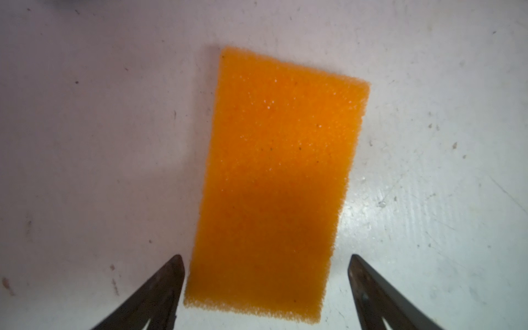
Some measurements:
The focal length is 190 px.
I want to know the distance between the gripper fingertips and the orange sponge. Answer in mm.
77 mm

